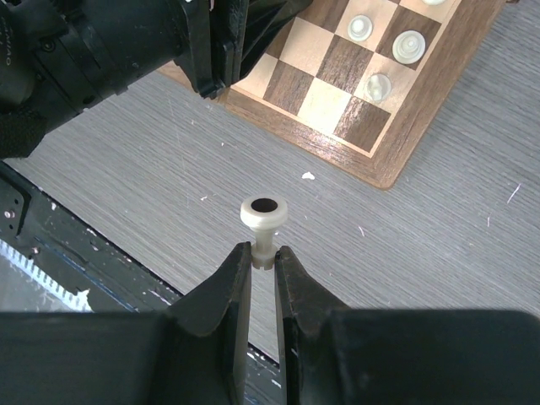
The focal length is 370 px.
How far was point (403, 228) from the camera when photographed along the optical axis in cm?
29.8

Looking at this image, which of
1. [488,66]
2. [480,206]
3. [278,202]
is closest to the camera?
[278,202]

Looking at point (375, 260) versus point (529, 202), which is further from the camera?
point (375, 260)

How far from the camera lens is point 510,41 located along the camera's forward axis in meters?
0.24

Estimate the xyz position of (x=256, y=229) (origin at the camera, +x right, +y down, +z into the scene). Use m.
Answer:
(-0.005, 0.010, 0.130)

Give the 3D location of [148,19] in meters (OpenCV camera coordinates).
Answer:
(-0.051, -0.077, 0.153)

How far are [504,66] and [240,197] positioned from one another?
226 mm

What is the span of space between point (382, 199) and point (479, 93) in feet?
0.33

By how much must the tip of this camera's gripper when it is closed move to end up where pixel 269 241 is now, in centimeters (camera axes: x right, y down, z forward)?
(0.3, -0.5, -1.4)

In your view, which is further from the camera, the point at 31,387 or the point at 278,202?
the point at 278,202

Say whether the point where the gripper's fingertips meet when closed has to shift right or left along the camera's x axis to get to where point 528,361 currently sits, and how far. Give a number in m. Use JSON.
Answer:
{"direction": "right", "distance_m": 0.026}

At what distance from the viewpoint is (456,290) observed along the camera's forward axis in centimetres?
29.9

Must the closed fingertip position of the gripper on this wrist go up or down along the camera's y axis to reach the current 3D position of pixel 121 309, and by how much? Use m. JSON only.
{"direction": "down", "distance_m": 0.108}

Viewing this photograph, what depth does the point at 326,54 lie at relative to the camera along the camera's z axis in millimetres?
254

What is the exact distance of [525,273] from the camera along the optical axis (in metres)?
0.28

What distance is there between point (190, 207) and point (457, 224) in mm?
239

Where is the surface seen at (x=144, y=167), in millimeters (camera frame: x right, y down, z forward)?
(-126, -35, 367)

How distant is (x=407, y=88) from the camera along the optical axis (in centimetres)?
24.4

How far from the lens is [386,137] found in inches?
10.16

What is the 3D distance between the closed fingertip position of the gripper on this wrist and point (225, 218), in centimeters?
20.7

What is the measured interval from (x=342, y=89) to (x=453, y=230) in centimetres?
14.1

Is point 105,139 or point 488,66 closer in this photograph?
point 488,66

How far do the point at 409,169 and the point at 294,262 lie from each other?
0.20 m

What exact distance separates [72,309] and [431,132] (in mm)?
462

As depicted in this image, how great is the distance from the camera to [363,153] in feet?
0.87

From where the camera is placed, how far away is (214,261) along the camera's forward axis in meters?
0.37

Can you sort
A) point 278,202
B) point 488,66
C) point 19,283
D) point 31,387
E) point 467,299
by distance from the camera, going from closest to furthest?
1. point 31,387
2. point 278,202
3. point 488,66
4. point 467,299
5. point 19,283
